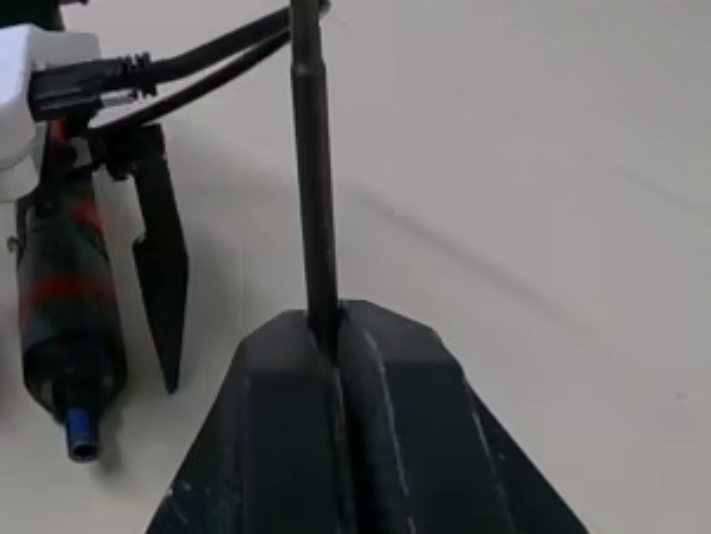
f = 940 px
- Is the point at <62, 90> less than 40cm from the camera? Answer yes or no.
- yes
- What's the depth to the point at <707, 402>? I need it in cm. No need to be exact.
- 29cm
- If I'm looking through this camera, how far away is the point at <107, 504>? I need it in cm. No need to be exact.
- 27cm
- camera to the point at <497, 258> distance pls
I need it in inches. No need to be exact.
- 13in
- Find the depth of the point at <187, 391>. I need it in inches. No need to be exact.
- 12in
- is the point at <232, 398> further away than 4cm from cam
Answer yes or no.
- yes
